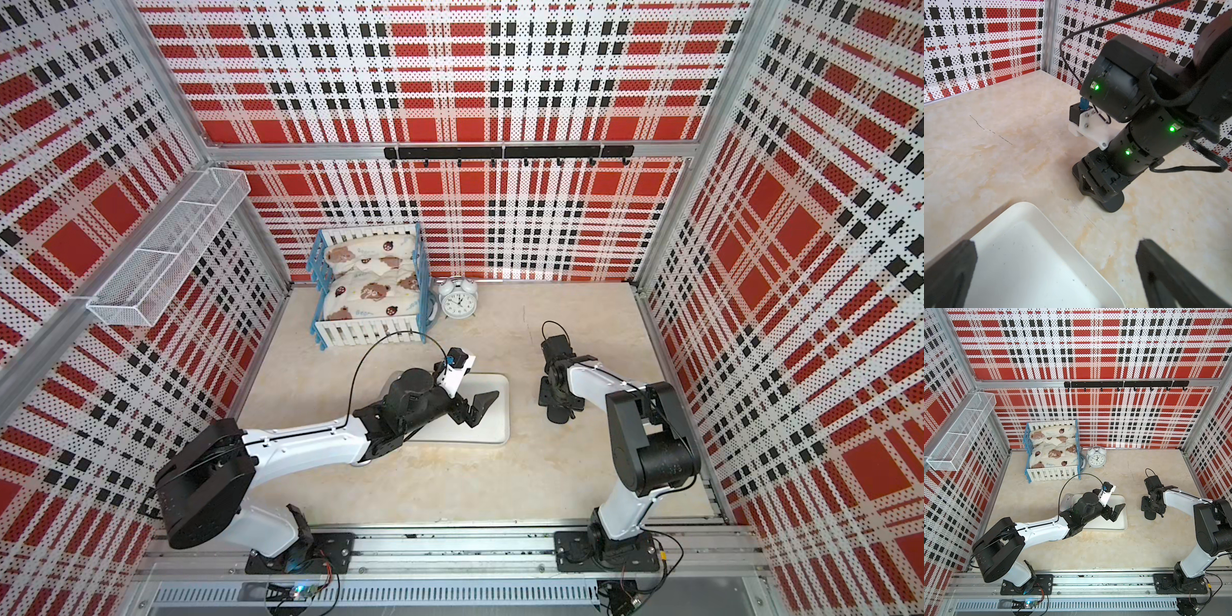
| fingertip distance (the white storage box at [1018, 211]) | 18.2cm. |
